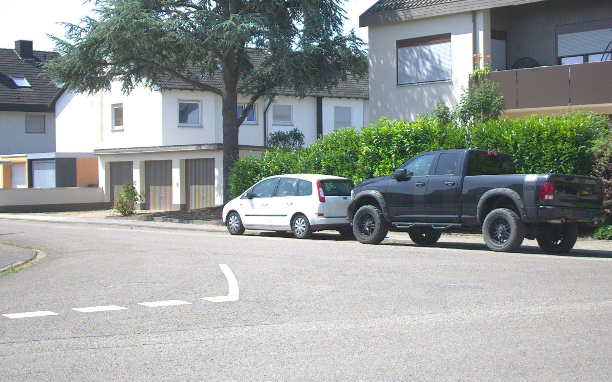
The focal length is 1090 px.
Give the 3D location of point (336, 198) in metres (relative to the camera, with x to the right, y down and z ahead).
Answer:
(0.79, 0.27, 26.33)

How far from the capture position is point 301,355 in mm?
8502

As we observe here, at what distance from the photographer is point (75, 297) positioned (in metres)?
13.5

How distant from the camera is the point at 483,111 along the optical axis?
28645 mm

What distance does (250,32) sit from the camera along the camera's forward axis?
3354 centimetres

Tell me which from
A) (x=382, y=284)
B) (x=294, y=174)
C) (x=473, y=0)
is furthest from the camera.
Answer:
(x=473, y=0)

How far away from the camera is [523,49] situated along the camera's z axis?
34.3 m

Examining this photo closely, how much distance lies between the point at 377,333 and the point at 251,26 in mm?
24950

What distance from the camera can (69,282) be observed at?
15683mm

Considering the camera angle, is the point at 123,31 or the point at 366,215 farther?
the point at 123,31

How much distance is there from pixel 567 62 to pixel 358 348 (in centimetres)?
2597

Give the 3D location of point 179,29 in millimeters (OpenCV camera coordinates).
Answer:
(-3880, -4919, 34181)

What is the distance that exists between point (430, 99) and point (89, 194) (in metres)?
19.1

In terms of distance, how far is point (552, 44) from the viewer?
33532 millimetres

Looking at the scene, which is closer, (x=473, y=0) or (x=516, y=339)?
(x=516, y=339)

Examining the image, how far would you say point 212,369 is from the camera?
312 inches

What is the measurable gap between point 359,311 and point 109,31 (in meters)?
24.9

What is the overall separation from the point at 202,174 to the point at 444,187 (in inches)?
911

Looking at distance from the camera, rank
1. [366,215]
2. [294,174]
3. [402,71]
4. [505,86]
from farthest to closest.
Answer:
1. [402,71]
2. [505,86]
3. [294,174]
4. [366,215]

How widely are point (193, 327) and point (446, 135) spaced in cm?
1812

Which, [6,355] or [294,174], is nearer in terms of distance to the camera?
[6,355]

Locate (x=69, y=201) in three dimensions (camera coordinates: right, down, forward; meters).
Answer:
(-10.32, 0.64, 48.16)

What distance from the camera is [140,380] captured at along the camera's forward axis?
7502 millimetres
